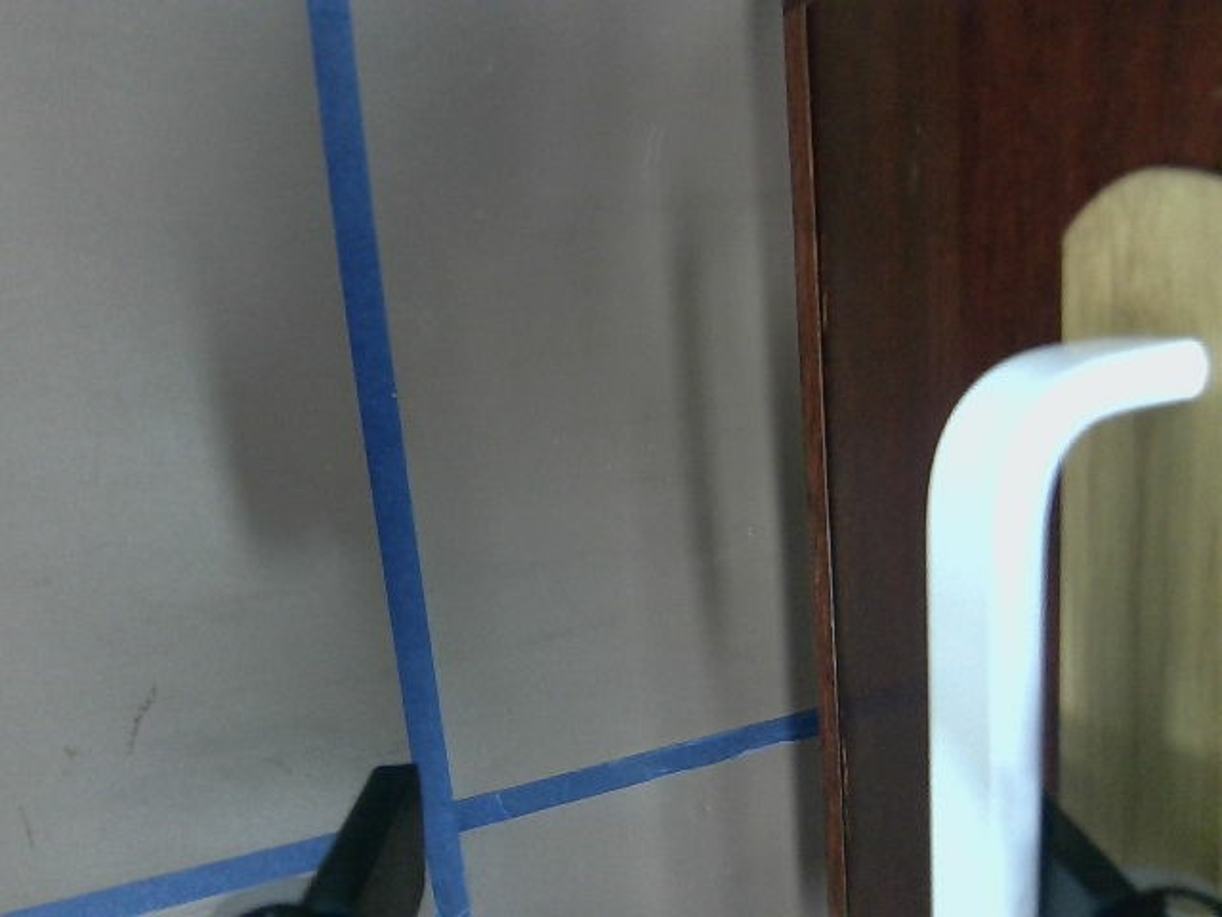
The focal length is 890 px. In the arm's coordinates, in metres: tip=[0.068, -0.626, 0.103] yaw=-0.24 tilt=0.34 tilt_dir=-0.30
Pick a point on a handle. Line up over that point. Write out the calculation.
Handle: pixel (993, 631)
Going straight down, the gripper lands at: (539, 615)
Offset right in the image ≈ 0.032 m
Offset up in the image ≈ 0.036 m
Image right, in the arm's axes = (cos(yaw), sin(yaw)) = (cos(-0.24), sin(-0.24)) = (0.971, -0.238)
Image up, in the arm's axes = (-sin(yaw), cos(yaw)) = (0.238, 0.971)
Move = offset right × image right + offset up × image up = 0.032 × (0.971, -0.238) + 0.036 × (0.238, 0.971) = (0.040, 0.027) m
New position = tip + move = (0.068, -0.626) + (0.040, 0.027) = (0.108, -0.599) m
Length of the move = √(0.040² + 0.027²) = 0.048 m
Already lined up (within 0.02 m)? 0.048 ≥ 0.02, so no
